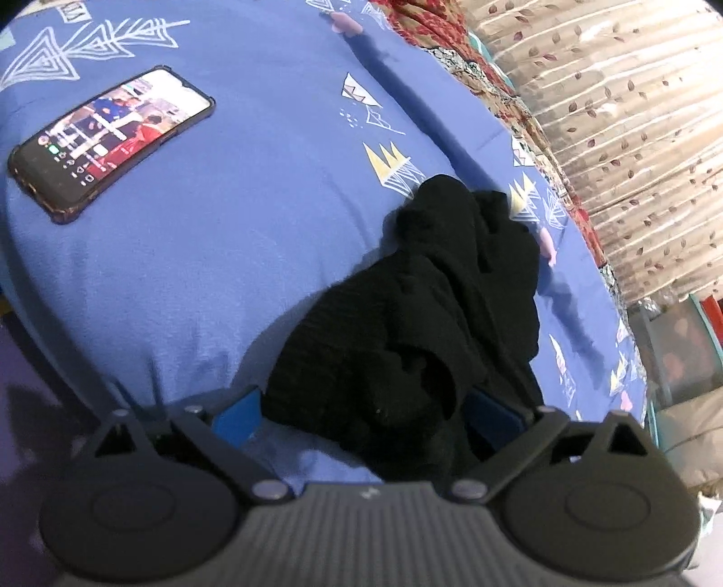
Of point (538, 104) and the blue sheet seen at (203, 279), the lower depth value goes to the blue sheet seen at (203, 279).
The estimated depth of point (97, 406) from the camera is 12 cm.
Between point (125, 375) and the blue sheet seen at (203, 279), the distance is 7 cm.
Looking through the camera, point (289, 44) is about 35 cm away.
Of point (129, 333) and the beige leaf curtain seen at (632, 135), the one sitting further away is the beige leaf curtain seen at (632, 135).
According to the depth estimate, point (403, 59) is 51 cm from the camera.
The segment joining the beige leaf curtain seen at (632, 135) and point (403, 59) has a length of 112 cm.
